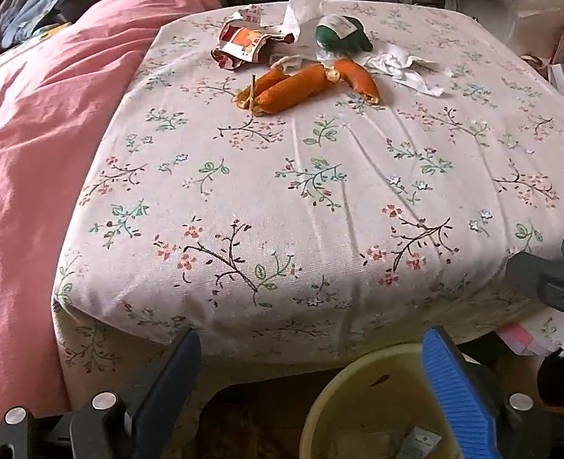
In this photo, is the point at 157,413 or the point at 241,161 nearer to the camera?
the point at 157,413

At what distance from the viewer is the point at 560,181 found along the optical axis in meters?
0.202

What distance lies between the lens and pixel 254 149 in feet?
0.800

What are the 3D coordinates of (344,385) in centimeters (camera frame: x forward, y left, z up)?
(30.8, -5.9, -15.4)

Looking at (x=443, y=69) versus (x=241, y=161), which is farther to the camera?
(x=443, y=69)

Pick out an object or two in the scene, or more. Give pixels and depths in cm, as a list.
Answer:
- white label [343,33]: 30.0 cm

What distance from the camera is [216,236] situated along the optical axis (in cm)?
19.3

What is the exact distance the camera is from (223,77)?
12.93 inches

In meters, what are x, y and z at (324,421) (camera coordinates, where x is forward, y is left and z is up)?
(0.296, -0.039, -0.187)

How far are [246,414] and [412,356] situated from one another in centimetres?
28.2

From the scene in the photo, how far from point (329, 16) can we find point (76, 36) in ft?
1.164

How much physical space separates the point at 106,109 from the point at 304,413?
48.9cm

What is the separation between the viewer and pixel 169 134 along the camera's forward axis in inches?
10.44

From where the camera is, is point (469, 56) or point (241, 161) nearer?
point (241, 161)

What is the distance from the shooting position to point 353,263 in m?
0.178

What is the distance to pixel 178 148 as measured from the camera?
0.829ft

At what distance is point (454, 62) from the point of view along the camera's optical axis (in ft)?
1.092

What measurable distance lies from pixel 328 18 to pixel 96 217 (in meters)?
0.286
